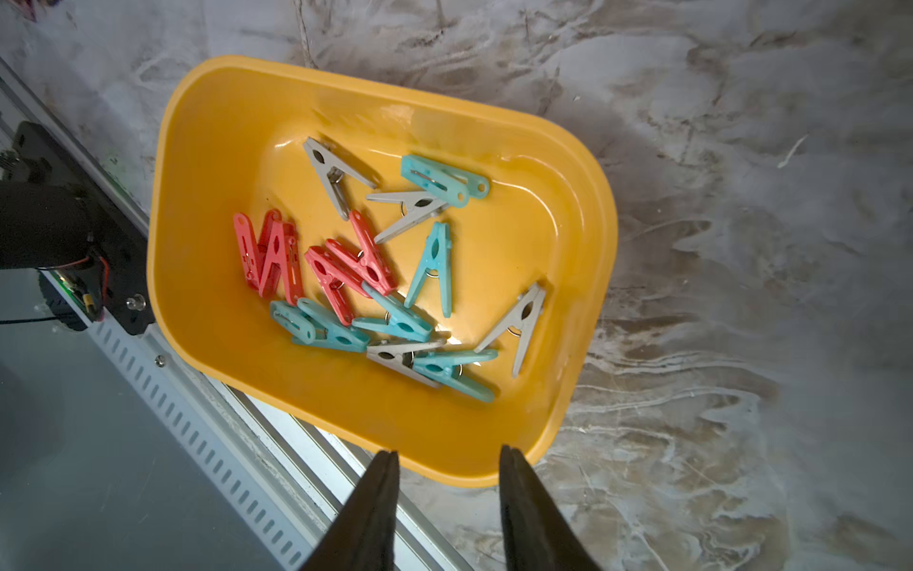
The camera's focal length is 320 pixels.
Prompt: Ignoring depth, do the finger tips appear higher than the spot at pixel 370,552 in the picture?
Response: Yes.

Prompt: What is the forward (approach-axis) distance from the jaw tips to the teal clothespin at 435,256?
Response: 0.129 metres.

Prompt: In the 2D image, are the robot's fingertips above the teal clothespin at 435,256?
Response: No.

